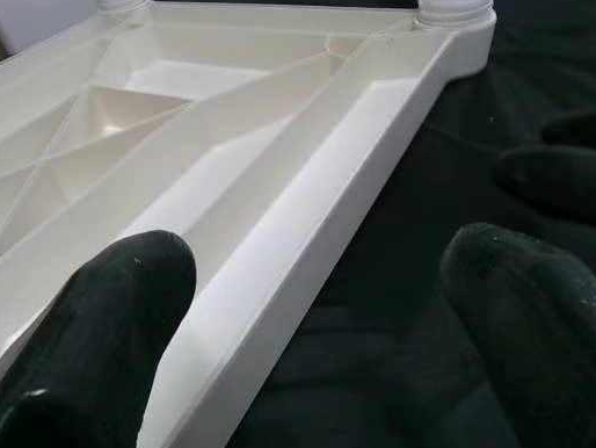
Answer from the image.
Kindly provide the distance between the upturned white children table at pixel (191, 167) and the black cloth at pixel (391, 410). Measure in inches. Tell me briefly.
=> About 6.3 in.
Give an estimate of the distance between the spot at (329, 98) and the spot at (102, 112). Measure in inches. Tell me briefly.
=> I'd say 5.9 in.
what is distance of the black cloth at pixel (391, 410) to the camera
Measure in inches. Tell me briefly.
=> Roughly 6.0 in.
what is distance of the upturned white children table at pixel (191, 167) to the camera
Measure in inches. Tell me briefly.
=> Roughly 10.0 in from the viewpoint.
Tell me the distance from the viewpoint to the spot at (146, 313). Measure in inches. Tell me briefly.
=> 2.9 in.
